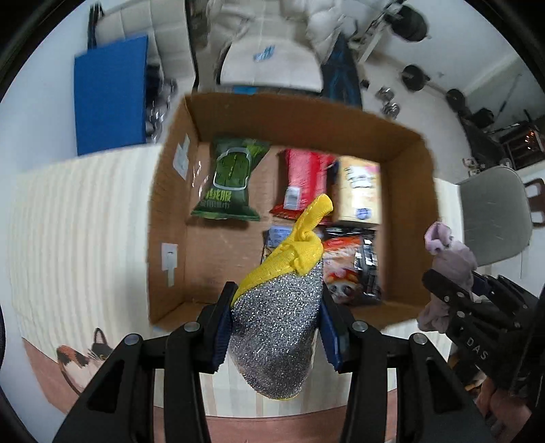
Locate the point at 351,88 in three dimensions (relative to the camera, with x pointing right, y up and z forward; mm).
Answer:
(488, 912, 1015)

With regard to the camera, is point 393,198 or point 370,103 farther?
point 370,103

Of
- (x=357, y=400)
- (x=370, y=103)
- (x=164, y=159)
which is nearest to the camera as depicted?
(x=357, y=400)

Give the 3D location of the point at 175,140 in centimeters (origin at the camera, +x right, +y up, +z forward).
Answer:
(-11.9, 11.3, 21.5)

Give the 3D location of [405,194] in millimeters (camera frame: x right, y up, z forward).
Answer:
(208, 62, 278)

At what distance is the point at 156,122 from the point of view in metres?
0.570

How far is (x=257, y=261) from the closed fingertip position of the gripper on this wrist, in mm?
181

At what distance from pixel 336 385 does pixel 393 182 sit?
393 millimetres

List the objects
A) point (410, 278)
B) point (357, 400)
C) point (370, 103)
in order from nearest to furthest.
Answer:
point (357, 400) → point (410, 278) → point (370, 103)

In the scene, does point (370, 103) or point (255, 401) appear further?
point (370, 103)

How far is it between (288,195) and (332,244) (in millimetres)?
91

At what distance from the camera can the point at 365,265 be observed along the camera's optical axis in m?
0.268

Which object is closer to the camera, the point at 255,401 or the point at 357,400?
the point at 357,400

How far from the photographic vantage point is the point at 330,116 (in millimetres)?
240

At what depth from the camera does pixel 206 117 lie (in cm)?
24.2

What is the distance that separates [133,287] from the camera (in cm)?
28.3

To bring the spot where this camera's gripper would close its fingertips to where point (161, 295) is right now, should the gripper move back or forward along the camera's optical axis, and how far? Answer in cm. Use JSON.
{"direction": "forward", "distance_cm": 8.2}

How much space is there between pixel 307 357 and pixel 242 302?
0.147 feet

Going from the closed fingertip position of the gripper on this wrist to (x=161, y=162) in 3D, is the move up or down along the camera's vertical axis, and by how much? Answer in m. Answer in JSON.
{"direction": "up", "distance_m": 0.113}

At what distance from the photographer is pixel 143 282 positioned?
28.7 centimetres

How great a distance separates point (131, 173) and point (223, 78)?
614mm

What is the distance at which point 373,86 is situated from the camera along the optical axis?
4.024 feet

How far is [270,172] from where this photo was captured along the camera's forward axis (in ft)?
1.046

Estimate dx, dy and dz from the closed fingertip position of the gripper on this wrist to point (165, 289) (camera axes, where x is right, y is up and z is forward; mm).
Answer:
(-131, -32, 91)

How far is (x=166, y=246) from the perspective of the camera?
0.227 m

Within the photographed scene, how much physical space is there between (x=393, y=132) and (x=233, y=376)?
0.468 metres

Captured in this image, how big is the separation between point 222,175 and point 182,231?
97 millimetres
